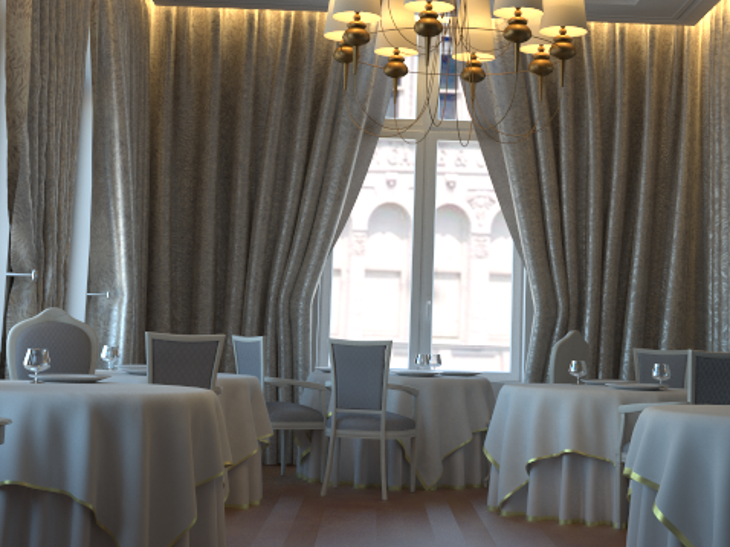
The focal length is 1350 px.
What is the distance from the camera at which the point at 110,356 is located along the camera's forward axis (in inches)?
376

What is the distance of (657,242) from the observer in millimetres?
12319

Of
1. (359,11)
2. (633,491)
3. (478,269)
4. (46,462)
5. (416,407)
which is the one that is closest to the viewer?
(46,462)

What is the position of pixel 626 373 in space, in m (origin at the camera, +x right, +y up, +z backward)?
(2.30, -0.87, -11.95)

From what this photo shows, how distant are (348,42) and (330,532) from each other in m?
2.86

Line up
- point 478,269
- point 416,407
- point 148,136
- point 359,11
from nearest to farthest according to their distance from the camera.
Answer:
point 359,11 → point 416,407 → point 148,136 → point 478,269

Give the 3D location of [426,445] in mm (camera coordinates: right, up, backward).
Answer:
(471, -1291, -10387)

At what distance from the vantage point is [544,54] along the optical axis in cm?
756

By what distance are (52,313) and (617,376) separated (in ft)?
19.7

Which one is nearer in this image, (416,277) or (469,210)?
(416,277)

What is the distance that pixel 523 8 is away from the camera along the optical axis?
6.90 meters

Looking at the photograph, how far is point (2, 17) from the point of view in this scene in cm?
868

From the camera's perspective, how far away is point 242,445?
8959 mm

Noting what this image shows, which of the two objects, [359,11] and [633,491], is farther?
[359,11]

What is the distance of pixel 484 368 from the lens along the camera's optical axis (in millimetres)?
18928

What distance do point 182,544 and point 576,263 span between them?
21.4ft

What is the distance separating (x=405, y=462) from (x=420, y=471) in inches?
6.5

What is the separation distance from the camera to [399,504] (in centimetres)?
938

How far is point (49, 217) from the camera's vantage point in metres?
8.72

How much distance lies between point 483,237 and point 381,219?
1.46 meters

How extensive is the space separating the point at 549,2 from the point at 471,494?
434cm

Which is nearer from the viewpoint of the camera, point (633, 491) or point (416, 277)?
point (633, 491)

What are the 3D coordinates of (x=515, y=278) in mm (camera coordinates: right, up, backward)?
(1392, -47, -12532)
